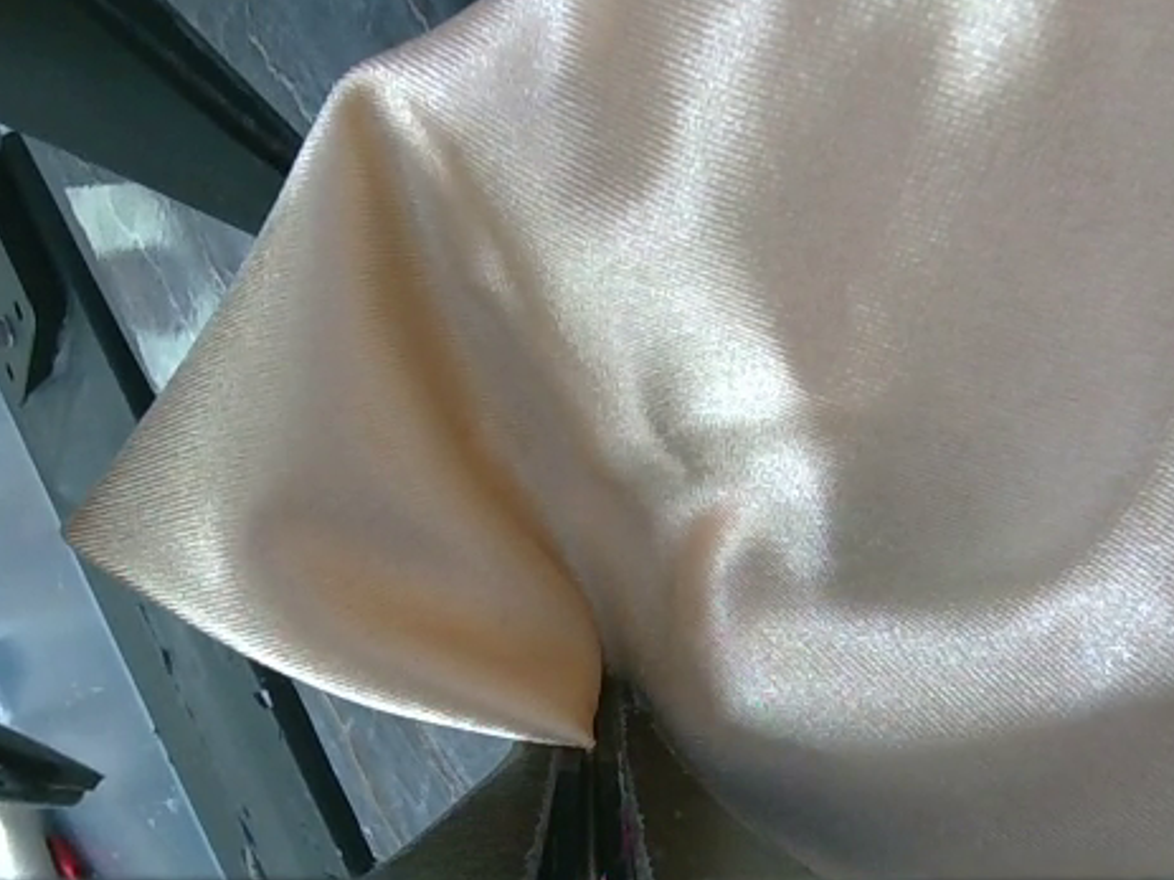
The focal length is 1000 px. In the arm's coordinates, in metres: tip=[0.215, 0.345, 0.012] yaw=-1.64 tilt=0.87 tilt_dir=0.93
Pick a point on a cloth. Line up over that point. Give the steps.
Cloth: pixel (893, 356)
Where the gripper would land: (622, 692)
Gap right in the image ≈ 0.042 m
Gap up in the image ≈ 0.059 m
Image right, in the arm's axes = (cos(yaw), sin(yaw)) = (cos(-1.64), sin(-1.64)) = (-0.069, -0.998)
Image up, in the arm's axes = (-sin(yaw), cos(yaw)) = (0.998, -0.069)
Move = gap right × image right + gap up × image up = 0.042 × (-0.069, -0.998) + 0.059 × (0.998, -0.069) = (0.056, -0.046) m
Goal = tip + move = (0.215, 0.345) + (0.056, -0.046) = (0.271, 0.299) m
Distance to move = √(0.056² + (-0.046)²) = 0.072 m
Lined up before the move (within 0.02 m)? 0.072 ≥ 0.02, so no
